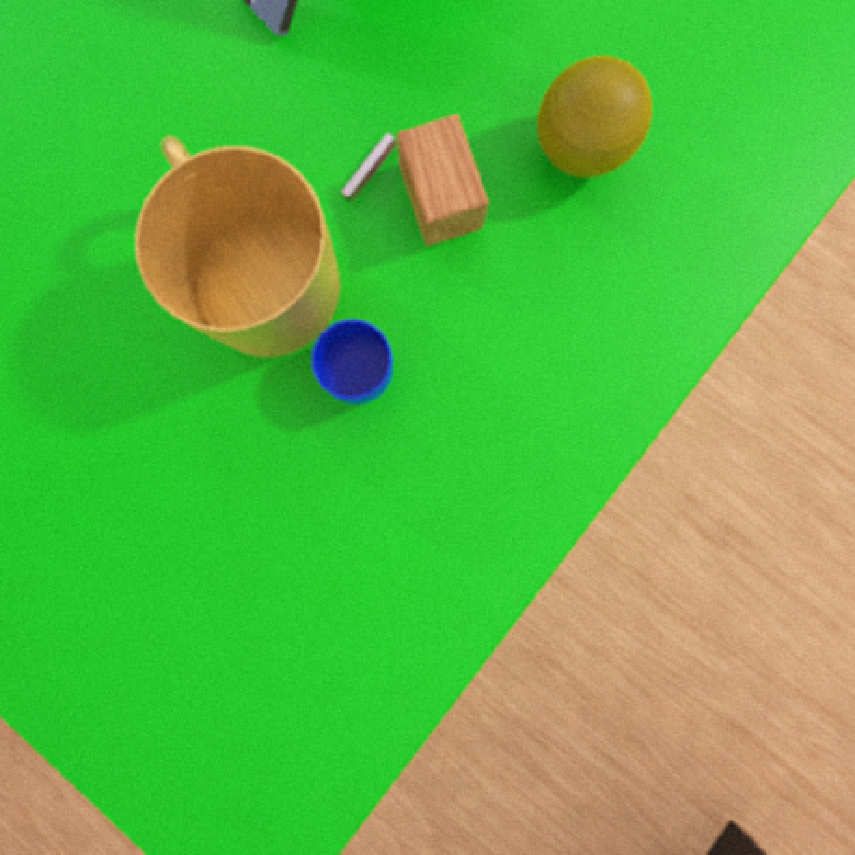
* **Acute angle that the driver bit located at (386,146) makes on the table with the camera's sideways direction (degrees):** 54°
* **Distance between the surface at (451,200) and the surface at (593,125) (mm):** 75 millimeters
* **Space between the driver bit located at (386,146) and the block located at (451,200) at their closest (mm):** 7 millimeters
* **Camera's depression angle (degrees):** 85°
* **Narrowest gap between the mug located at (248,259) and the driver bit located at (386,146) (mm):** 26 millimeters
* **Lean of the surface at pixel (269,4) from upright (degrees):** 38°
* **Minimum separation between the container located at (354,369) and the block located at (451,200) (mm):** 58 millimeters
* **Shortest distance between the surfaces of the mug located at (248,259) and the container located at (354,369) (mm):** 6 millimeters
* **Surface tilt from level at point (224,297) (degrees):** 0°
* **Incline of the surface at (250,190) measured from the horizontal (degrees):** 87°
